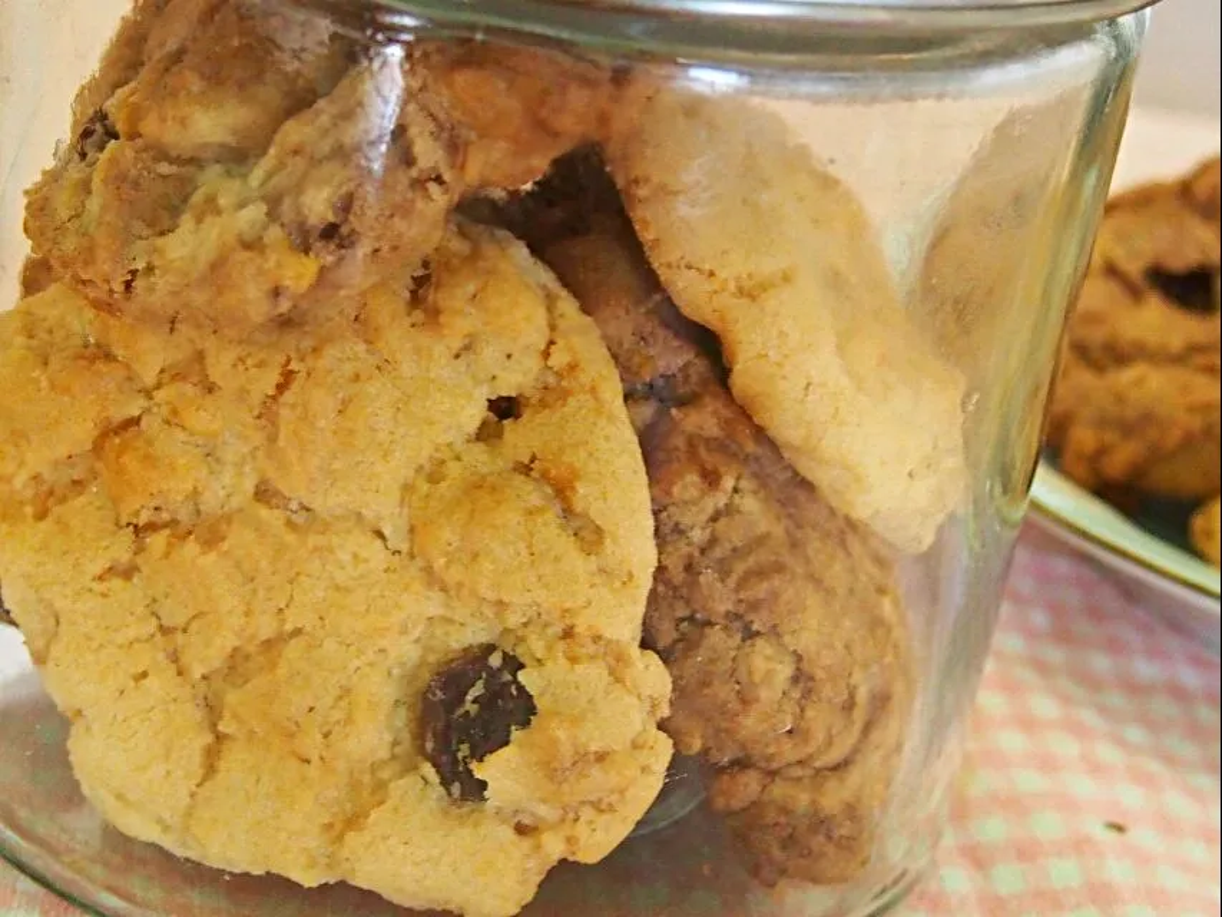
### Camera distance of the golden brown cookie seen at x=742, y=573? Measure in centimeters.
Its depth is about 20.9cm.

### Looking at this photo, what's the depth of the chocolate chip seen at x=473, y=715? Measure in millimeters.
That's 202mm.

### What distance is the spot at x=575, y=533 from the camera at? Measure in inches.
It's roughly 7.8in from the lens.

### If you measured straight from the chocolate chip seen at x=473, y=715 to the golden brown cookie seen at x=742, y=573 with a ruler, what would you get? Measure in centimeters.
Straight line: 2.9cm.

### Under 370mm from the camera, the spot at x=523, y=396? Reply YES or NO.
YES.

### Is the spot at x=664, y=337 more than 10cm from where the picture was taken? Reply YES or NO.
YES.

